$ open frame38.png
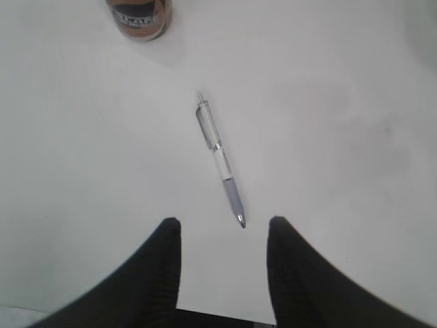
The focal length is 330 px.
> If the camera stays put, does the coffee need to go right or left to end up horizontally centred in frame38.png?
right
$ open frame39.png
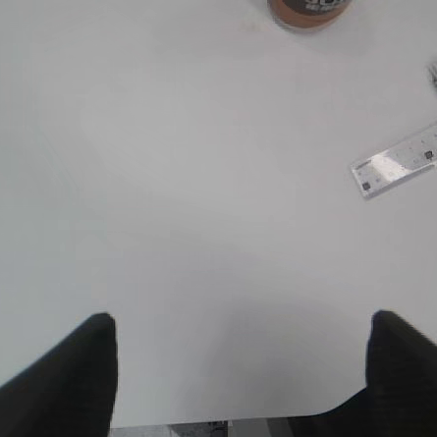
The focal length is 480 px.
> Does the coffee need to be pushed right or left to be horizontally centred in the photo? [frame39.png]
left
